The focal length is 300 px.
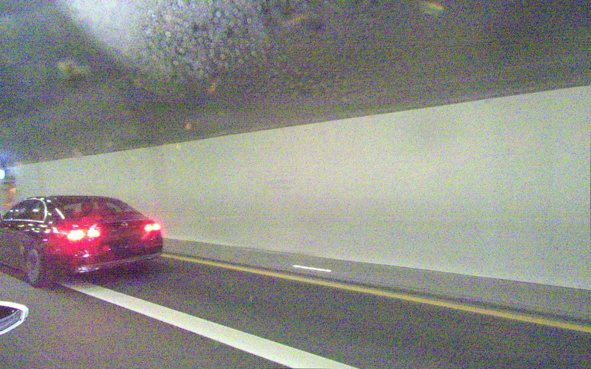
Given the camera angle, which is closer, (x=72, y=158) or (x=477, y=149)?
(x=477, y=149)

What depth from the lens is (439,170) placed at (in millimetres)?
5829

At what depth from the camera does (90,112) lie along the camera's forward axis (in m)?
11.1

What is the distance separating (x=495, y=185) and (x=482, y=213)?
52 cm

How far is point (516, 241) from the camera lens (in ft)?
16.7

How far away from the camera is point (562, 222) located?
191 inches

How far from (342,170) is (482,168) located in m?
2.70

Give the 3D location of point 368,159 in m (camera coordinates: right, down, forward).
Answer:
(1.56, -0.63, 6.52)

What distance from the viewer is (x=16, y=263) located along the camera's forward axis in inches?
215

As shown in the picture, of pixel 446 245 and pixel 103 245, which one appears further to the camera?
pixel 446 245

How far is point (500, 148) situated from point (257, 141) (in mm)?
5329

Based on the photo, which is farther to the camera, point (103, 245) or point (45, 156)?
point (45, 156)

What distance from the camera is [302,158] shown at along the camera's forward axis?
7.39 m

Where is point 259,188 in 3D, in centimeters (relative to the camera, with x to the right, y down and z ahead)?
(-99, -5, 817)

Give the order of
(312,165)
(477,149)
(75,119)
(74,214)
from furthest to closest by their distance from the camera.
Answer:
1. (75,119)
2. (312,165)
3. (477,149)
4. (74,214)

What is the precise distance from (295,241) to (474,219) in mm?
3815

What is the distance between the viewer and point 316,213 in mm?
7204

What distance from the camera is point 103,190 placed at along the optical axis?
496 inches

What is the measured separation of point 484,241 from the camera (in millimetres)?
5318

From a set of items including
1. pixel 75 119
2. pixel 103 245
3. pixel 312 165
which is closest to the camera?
pixel 103 245

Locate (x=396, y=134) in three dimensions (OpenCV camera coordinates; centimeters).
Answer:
(203, -108, 612)

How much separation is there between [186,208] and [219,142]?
8.32 feet

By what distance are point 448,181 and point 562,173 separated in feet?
5.40
